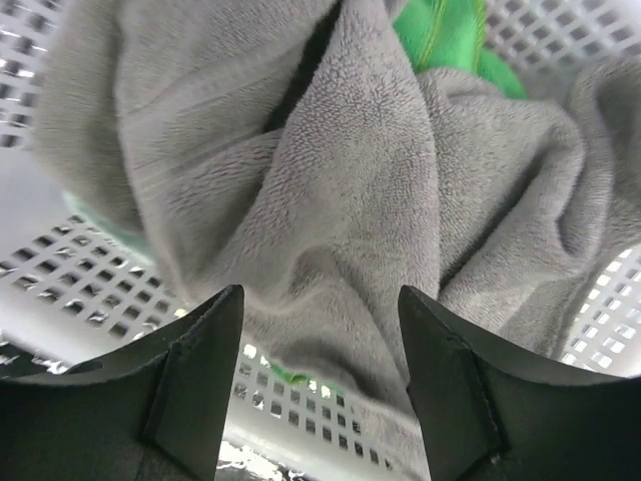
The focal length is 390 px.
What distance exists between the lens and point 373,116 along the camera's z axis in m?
0.151

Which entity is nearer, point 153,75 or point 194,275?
point 153,75

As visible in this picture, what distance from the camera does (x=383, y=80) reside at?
0.148 meters

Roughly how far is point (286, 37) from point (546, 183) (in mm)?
130

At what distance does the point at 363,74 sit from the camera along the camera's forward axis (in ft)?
0.478

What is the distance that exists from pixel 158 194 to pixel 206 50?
0.058m

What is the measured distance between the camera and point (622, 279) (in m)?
0.227

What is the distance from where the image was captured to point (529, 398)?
0.057 m

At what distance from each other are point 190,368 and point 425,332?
0.066 meters

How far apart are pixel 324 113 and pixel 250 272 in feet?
0.234

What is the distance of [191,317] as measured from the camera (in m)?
0.112

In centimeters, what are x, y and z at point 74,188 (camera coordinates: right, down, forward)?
(-12.3, -2.8, 19.2)

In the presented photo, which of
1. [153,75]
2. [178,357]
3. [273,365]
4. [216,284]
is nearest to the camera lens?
[178,357]

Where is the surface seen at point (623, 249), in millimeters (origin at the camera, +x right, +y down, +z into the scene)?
(174, 2, 226)

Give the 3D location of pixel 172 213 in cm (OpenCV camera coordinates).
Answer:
(-6.2, -1.3, 15.9)

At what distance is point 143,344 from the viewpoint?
0.091 meters

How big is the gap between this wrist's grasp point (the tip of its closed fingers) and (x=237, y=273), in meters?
0.040

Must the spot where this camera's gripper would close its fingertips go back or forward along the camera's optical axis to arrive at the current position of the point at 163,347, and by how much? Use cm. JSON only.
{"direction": "back", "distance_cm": 6.0}

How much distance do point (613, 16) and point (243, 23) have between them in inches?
6.52

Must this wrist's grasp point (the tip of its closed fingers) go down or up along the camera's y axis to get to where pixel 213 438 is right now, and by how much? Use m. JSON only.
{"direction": "down", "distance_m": 0.036}

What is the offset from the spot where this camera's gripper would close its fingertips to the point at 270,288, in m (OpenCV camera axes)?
(-0.022, 0.000, 0.024)

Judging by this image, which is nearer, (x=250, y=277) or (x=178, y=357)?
(x=178, y=357)

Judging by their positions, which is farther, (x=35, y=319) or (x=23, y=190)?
(x=23, y=190)

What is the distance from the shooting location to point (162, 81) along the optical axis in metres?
0.146

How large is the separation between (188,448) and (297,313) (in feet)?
0.325

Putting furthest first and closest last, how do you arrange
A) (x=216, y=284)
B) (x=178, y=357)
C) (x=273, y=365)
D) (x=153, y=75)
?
(x=273, y=365) → (x=216, y=284) → (x=153, y=75) → (x=178, y=357)

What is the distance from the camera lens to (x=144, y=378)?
71 mm
